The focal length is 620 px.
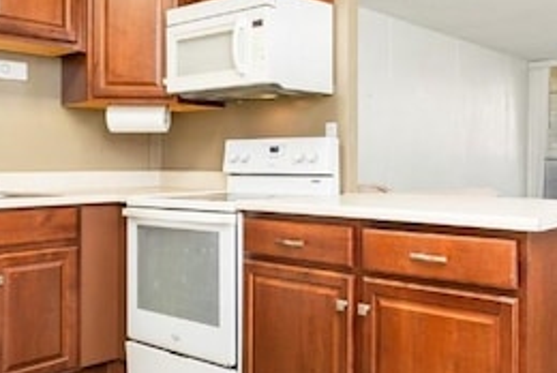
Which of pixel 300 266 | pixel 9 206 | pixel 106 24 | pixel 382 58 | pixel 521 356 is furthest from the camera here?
pixel 382 58

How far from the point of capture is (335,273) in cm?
214

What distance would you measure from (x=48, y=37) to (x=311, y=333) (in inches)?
74.0

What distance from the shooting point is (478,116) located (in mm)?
6859

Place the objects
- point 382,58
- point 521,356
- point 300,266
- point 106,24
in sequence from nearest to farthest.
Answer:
point 521,356
point 300,266
point 106,24
point 382,58

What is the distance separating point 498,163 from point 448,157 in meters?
1.08

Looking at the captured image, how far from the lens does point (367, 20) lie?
554cm

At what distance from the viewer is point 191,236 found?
2669 millimetres

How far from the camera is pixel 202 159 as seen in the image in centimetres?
366

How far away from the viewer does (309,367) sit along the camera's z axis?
2.24m

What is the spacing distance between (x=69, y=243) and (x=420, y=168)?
3985 millimetres

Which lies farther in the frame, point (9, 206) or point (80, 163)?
point (80, 163)

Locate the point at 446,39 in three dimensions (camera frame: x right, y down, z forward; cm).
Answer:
(181, -158, 639)

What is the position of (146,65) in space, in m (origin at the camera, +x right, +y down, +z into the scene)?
(-0.63, -0.62, 3.31)

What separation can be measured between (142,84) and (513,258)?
2238 mm

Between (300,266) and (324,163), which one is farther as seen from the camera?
(324,163)

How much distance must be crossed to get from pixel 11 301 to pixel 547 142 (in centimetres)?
660

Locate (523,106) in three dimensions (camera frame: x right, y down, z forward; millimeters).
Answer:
(3207, -1049, 7610)

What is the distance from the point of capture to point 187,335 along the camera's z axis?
2.69 m

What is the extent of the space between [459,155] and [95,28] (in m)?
4.45

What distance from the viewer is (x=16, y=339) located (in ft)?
9.32

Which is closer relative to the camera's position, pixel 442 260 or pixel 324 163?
pixel 442 260

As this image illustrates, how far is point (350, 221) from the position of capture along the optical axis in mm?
2085
